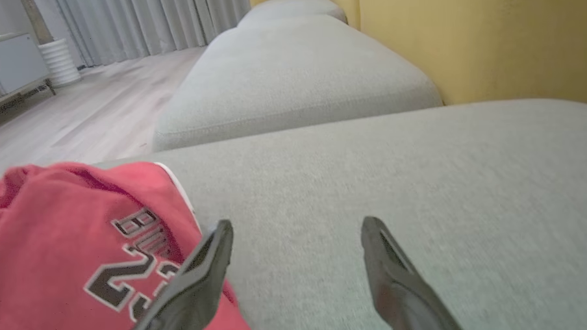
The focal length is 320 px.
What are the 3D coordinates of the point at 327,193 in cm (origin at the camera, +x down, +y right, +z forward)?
(2.3, 2.8, 26.0)

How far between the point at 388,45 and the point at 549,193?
883mm

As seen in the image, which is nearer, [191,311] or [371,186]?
[191,311]

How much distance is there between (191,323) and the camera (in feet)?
0.236

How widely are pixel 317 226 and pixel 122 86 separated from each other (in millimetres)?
2716

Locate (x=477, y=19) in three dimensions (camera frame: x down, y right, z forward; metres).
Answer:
(-0.223, 0.284, 0.516)

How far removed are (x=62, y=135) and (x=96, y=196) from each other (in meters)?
1.977

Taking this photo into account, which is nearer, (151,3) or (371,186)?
(371,186)

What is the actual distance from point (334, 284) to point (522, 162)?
20.0 cm

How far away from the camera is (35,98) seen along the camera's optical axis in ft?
8.922

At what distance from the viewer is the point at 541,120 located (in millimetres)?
339

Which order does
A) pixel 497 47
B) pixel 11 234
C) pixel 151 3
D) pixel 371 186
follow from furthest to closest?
1. pixel 151 3
2. pixel 497 47
3. pixel 371 186
4. pixel 11 234

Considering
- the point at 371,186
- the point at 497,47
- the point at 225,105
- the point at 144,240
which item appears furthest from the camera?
the point at 225,105

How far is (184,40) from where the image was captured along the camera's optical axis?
11.581ft

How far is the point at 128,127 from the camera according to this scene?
1.685 meters

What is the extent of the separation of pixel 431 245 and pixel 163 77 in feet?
8.864

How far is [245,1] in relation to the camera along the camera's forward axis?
338.8 cm

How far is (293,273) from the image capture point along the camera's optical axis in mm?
192

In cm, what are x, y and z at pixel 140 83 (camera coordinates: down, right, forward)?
(-61.0, -115.5, 249.0)

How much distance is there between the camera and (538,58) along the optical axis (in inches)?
19.00

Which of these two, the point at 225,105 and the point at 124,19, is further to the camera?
the point at 124,19

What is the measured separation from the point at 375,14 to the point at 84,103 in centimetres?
205.8

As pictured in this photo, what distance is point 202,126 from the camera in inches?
23.15
